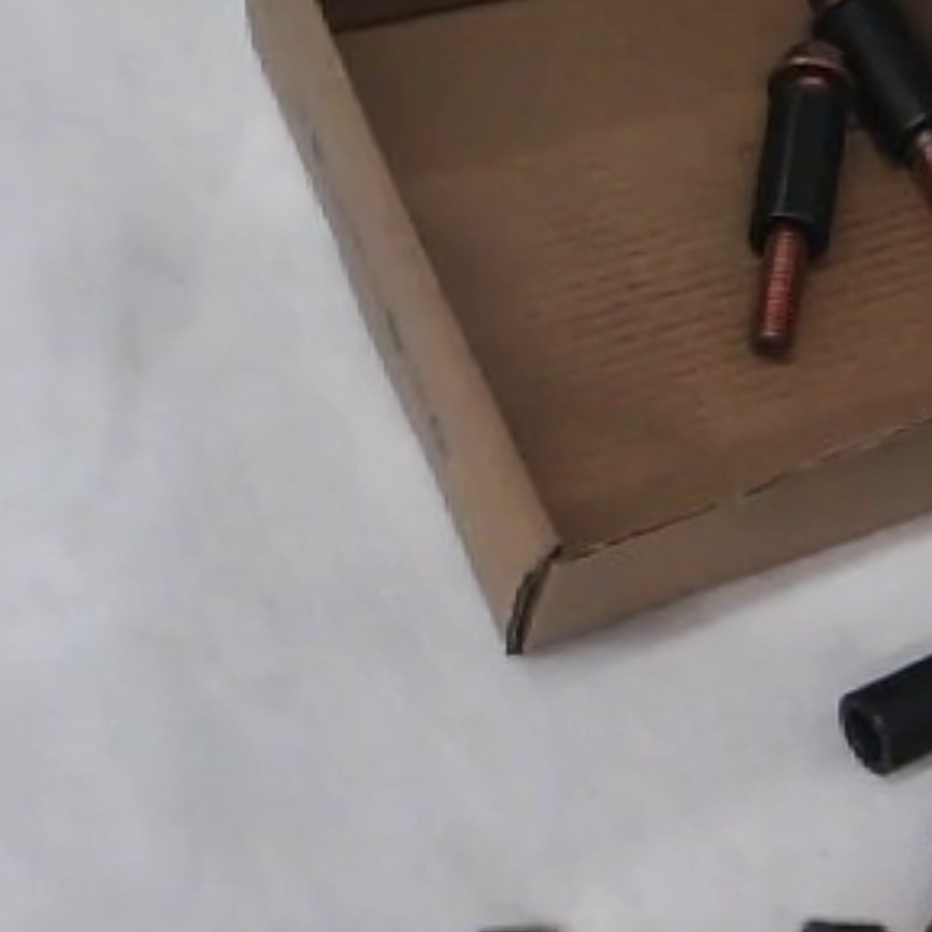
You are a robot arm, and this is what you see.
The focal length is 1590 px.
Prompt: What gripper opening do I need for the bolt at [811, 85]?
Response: The real width of the bolt at [811, 85] is roughly 16 mm.

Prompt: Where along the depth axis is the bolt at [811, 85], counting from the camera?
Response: Looking through the camera, the bolt at [811, 85] is about 348 mm away.

